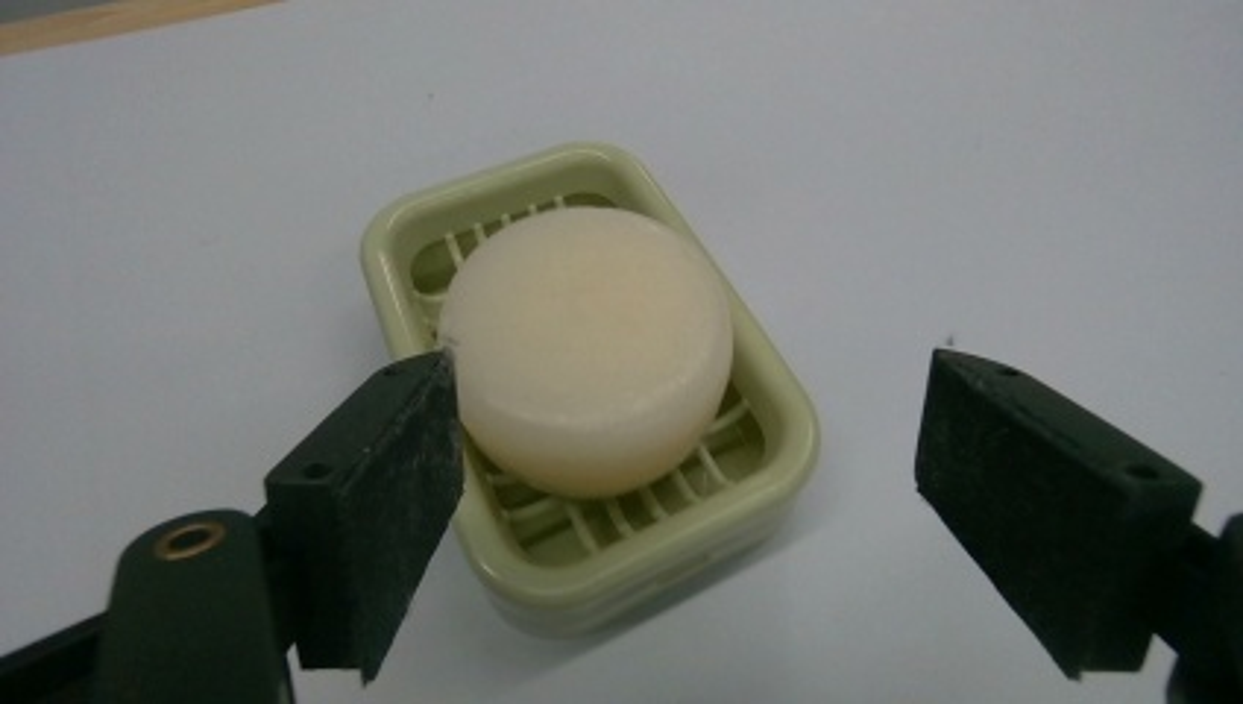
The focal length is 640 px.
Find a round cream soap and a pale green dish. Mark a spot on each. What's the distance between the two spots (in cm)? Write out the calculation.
Round cream soap: at (584, 315), depth ~ 13.8 cm
Pale green dish: at (573, 588), depth ~ 12.6 cm
Difference across the image ~ 5.5 cm
Depth difference = 13.8 - 12.6 = 1.2 cm
Straight-line distance = sqrt(difference across the image**2 + depth difference**2) = sqrt(5.5**2 + 1.2**2) = 5.6 cm
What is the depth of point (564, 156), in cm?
18.9
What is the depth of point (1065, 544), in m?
0.07
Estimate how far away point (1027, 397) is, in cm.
8.0
